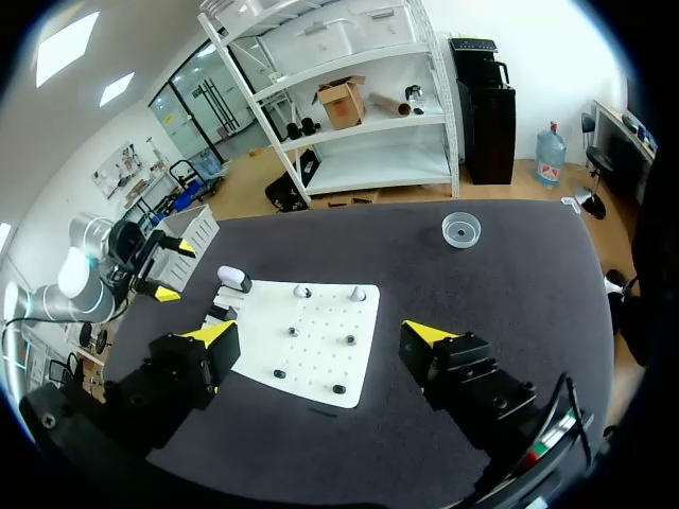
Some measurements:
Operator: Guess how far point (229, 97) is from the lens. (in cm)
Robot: 286.6
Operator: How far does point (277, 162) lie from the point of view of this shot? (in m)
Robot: 2.828
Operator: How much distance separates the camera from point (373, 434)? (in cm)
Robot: 17.1
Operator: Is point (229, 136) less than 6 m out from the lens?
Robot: yep
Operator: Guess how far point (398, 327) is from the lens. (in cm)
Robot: 24.6
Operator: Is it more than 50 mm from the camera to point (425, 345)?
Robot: yep
